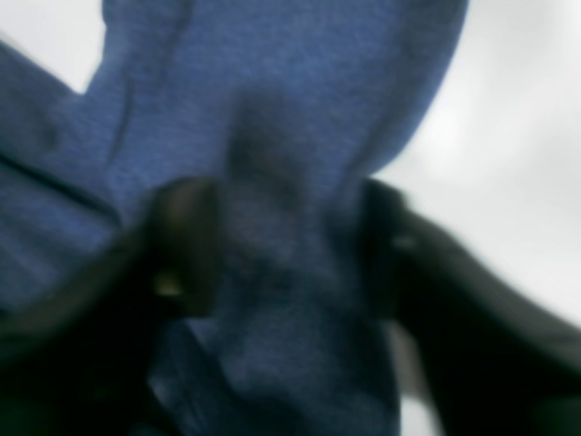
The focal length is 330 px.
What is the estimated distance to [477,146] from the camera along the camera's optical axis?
10.1cm

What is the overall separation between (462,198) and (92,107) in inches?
5.69

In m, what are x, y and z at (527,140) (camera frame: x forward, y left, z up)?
(0.096, -0.069, 0.022)

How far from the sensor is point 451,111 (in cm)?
10.2

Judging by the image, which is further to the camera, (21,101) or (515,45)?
(21,101)

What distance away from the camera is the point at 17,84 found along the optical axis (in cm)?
14.9

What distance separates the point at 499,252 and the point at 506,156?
2.9cm

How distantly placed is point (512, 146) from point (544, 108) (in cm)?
1.3

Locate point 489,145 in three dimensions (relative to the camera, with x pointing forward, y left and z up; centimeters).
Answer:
(10.0, -6.0, 2.2)

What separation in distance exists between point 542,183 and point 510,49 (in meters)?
0.040

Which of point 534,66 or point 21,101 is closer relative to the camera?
point 534,66

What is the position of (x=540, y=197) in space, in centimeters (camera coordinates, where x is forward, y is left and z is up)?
(9.6, -7.2, 0.6)

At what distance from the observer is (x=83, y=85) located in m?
0.142

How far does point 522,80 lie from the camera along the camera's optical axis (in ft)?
0.314

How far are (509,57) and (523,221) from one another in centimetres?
4.8

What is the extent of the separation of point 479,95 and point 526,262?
52 mm

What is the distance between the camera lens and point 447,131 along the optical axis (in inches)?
4.07

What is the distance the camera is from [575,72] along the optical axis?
0.298ft

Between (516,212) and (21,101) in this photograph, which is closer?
(516,212)

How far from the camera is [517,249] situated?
9.9 centimetres

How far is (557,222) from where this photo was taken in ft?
0.311
